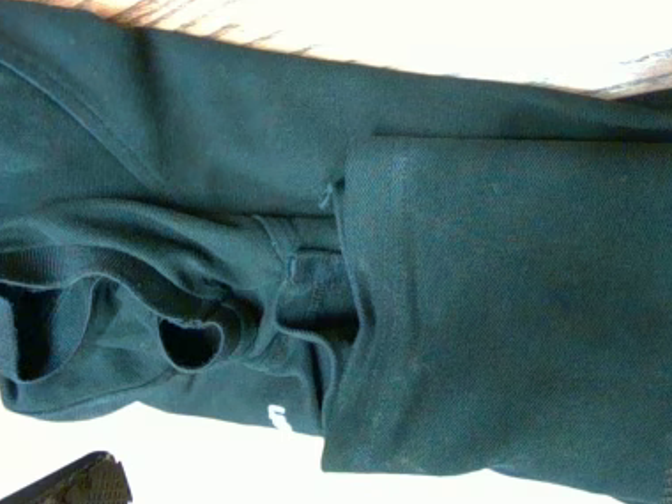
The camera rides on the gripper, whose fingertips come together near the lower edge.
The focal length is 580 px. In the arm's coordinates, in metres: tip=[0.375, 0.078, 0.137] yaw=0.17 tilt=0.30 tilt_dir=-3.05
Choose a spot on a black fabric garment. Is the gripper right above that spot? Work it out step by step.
Black fabric garment: pixel (547, 285)
Going straight down, the gripper lands at: (498, 245)
Offset right in the picture ≈ 0.018 m
Offset up in the picture ≈ -0.014 m
Picture right, in the arm's axes = (cos(yaw), sin(yaw)) = (cos(0.17), sin(0.17)) = (0.986, 0.169)
Picture up, in the arm's axes = (-sin(yaw), cos(yaw)) = (-0.169, 0.986)
Move = offset right * picture right + offset up * picture up = 0.018 * (0.986, 0.169) + (-0.014) * (-0.169, 0.986) = (0.020, -0.011) m
Goal = tip + move = (0.375, 0.078) + (0.020, -0.011) = (0.395, 0.067) m
Distance to move = sqrt(0.020^2 + (-0.011)^2) = 0.023 m
Lined up (within 0.02 m)? 0.023 >= 0.02, so no
